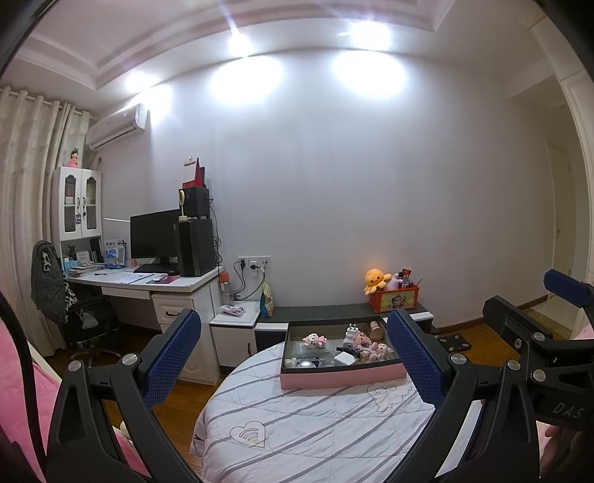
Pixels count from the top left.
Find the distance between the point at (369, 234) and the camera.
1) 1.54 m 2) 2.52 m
1

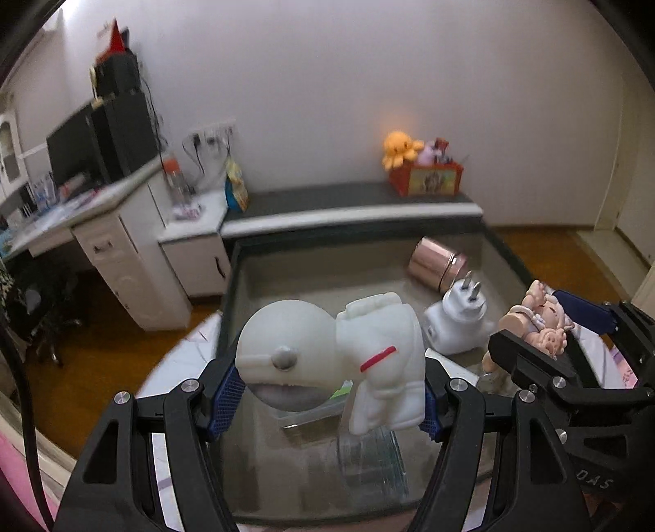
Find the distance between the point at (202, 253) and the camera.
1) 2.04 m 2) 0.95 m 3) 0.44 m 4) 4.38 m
2

